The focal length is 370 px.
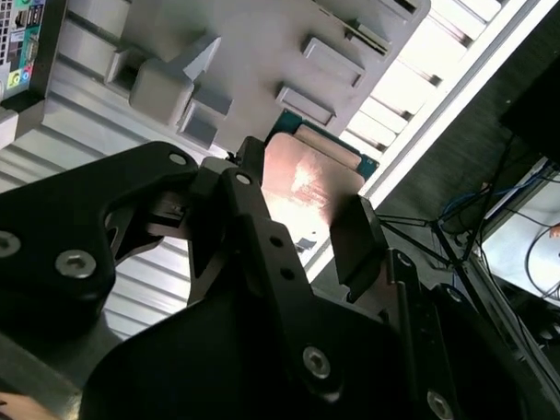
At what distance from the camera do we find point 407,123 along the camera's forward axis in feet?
1.19

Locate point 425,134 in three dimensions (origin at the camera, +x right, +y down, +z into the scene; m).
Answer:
(0.147, -0.077, 0.367)

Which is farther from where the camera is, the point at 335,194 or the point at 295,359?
the point at 335,194

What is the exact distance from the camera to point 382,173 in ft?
1.30

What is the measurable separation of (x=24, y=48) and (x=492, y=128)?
1.31 m

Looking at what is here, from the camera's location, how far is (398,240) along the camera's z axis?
4.944 feet

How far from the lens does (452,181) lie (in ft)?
4.41

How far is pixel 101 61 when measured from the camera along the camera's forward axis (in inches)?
13.09

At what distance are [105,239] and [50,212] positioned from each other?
1.2 centimetres

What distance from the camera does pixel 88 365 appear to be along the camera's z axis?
59 millimetres

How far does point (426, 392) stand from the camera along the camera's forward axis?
6.8 cm

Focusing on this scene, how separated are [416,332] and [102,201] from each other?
75 mm

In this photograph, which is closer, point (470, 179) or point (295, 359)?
point (295, 359)

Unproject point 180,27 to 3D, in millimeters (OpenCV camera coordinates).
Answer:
(-85, -157, 311)

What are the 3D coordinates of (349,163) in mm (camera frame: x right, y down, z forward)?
(27, -18, 143)

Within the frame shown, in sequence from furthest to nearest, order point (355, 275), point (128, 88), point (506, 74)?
point (506, 74), point (128, 88), point (355, 275)

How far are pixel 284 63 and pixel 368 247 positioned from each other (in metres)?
0.25

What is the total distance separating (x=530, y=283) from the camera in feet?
4.73

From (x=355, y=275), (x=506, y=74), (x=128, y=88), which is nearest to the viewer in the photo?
(x=355, y=275)

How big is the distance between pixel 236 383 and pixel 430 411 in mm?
35

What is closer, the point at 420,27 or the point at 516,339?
the point at 420,27

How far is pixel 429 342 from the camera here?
8.1cm

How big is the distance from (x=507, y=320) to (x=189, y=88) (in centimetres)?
121.3
